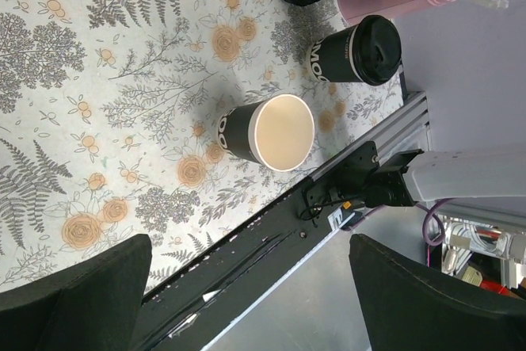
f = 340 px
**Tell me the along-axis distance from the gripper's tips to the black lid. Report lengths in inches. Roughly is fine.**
14 in

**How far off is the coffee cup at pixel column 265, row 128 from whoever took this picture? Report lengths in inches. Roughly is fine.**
15 in

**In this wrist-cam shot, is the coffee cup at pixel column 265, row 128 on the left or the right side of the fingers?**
Right

